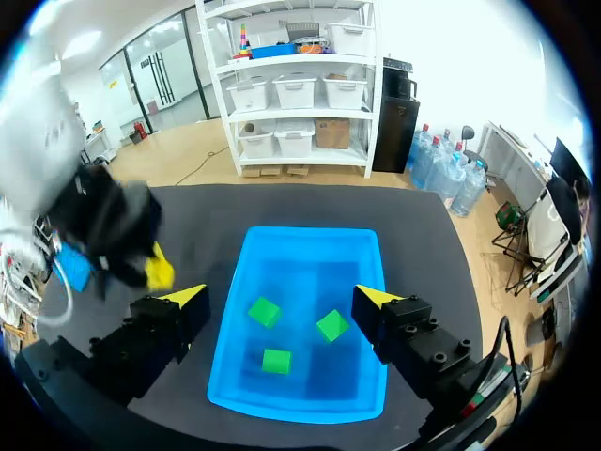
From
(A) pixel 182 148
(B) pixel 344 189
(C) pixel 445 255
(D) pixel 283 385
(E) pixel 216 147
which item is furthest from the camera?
(A) pixel 182 148

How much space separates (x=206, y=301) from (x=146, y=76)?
4180 mm

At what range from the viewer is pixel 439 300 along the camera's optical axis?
0.739 ft

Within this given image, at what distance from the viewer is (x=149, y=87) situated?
7.745ft

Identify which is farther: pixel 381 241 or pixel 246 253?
pixel 381 241

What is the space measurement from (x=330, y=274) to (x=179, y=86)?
3.749 meters

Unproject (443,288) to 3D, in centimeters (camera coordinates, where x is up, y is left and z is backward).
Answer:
(-11.3, -25.2, -23.5)

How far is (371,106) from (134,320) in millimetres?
1506

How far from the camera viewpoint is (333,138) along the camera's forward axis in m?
1.466

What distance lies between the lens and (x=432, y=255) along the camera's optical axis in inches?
10.95

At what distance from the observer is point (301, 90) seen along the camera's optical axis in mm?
1116

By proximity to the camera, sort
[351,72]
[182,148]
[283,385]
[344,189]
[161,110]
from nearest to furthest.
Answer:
[283,385] → [344,189] → [351,72] → [182,148] → [161,110]

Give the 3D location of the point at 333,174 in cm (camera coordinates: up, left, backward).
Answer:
(36.6, -36.8, -156.7)

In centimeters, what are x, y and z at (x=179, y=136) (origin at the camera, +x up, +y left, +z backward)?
(130.2, 171.6, -260.4)

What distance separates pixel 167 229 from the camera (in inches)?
14.92

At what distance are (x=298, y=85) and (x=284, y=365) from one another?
4.535 ft

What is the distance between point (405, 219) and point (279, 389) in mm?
354

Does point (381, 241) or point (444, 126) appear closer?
point (381, 241)

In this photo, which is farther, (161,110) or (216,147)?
(161,110)

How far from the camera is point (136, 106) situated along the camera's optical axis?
2.605 metres

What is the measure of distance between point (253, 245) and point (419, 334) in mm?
220

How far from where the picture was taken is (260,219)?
1.221 feet

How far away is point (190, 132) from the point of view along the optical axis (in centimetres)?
265.4
